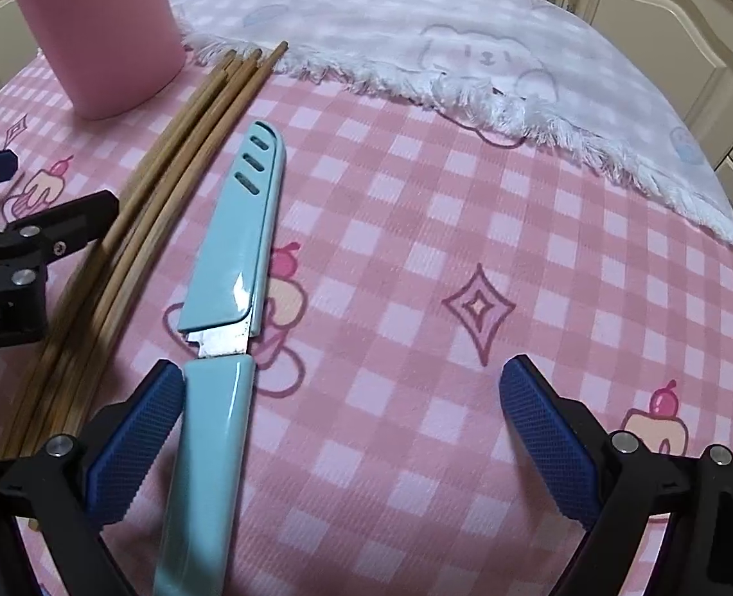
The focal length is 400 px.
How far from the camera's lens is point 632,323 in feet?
0.412

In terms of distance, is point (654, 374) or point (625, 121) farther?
point (625, 121)

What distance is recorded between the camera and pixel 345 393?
120 mm

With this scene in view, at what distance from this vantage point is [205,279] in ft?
0.422

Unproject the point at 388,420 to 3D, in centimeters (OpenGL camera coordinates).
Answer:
(0.7, -3.7, -11.6)

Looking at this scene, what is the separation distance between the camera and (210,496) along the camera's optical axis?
0.099 metres

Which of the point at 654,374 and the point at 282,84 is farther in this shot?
the point at 282,84

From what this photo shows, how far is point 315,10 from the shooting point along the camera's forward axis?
0.200 meters

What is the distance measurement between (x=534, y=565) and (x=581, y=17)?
0.779 m

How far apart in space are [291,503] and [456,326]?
0.076 meters

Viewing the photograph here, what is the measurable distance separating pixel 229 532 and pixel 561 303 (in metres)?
0.131

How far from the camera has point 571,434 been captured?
0.077 m

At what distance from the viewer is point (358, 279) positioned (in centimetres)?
13.4

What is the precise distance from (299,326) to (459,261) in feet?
0.194

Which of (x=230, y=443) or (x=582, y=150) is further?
(x=582, y=150)

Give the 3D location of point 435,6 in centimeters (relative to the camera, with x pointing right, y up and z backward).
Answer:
(4.8, 18.5, -20.3)

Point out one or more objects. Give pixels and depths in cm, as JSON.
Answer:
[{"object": "white fringed cloth", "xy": [469, 40], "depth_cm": 18.5}, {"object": "pink holder cup", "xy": [100, 14], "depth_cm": 11.8}, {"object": "light blue knife", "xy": [229, 303], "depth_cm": 12.4}]

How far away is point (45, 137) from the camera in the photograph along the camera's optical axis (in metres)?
0.168
